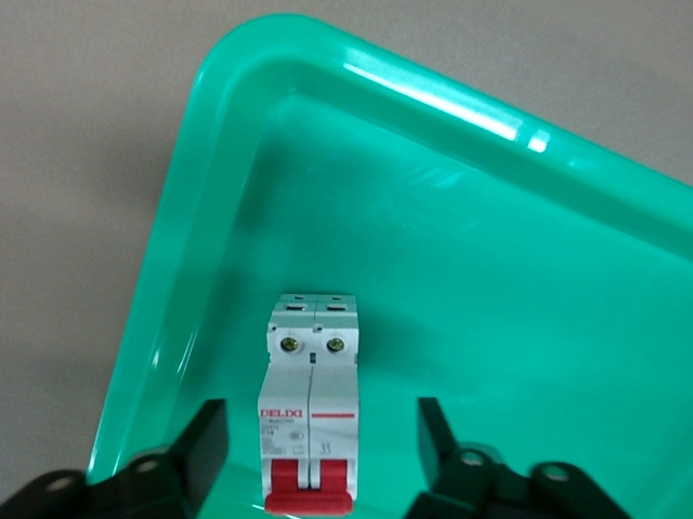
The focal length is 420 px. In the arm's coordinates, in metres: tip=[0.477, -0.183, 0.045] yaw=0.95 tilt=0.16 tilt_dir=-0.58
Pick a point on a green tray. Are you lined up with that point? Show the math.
Green tray: at (487, 302)
Where the gripper would land: (321, 413)
Error right in the image ≈ 0.079 m
Error up in the image ≈ 0.027 m
Image right, in the arm's axes = (cos(yaw), sin(yaw)) = (cos(0.95), sin(0.95)) = (0.582, 0.813)
Image up, in the arm's axes = (-sin(yaw), cos(yaw)) = (-0.813, 0.582)
Move = error right × image right + error up × image up = 0.079 × (0.582, 0.813) + 0.027 × (-0.813, 0.582) = (0.024, 0.080) m
Goal = tip + move = (0.477, -0.183) + (0.024, 0.080) = (0.501, -0.103) m
Length of the move = √(0.024² + 0.080²) = 0.084 m
Lined up (within 0.02 m)? 0.084 ≥ 0.02, so no
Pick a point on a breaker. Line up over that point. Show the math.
Breaker: at (312, 411)
Where the gripper would land: (321, 413)
Error right in the image ≈ -0.002 m
Error up in the image ≈ 0.012 m
Image right, in the arm's axes = (cos(yaw), sin(yaw)) = (cos(0.95), sin(0.95)) = (0.582, 0.813)
Image up, in the arm's axes = (-sin(yaw), cos(yaw)) = (-0.813, 0.582)
Move = error right × image right + error up × image up = -0.002 × (0.582, 0.813) + 0.012 × (-0.813, 0.582) = (-0.011, 0.005) m
Goal = tip + move = (0.477, -0.183) + (-0.011, 0.005) = (0.466, -0.178) m
Length of the move = √((-0.011)² + 0.005²) = 0.012 m
Lined up already (within 0.02 m)? 0.012 < 0.02, so yes
